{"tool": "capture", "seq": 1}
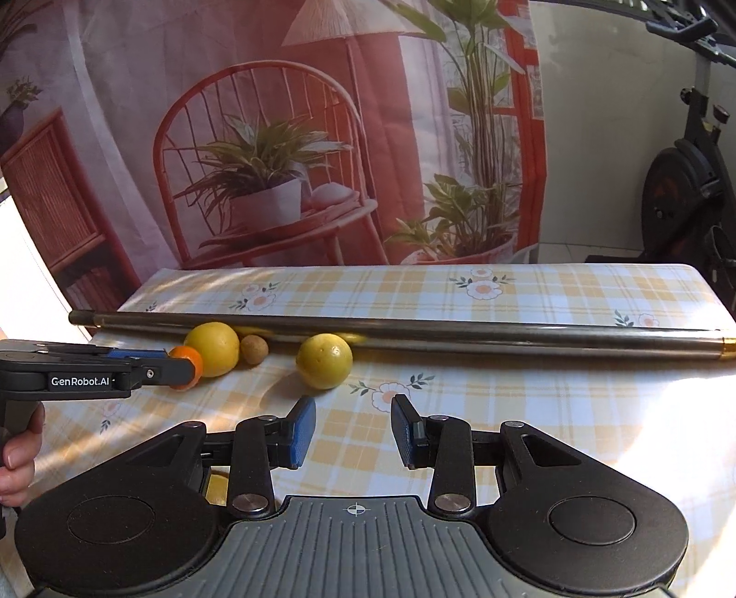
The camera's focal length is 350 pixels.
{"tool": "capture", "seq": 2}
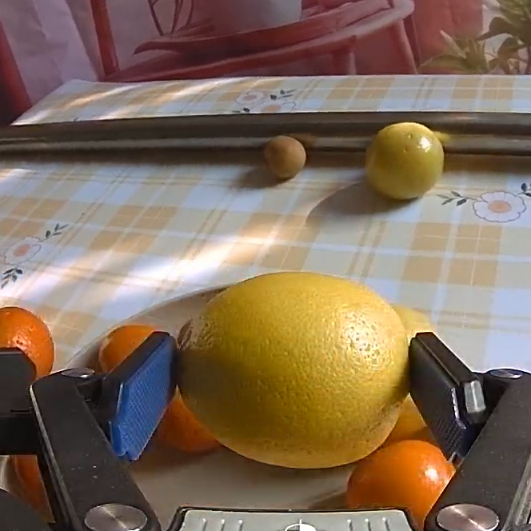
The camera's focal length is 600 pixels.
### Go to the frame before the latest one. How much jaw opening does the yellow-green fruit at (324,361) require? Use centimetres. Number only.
4.8

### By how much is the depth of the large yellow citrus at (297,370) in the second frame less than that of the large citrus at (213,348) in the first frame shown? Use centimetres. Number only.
18.2

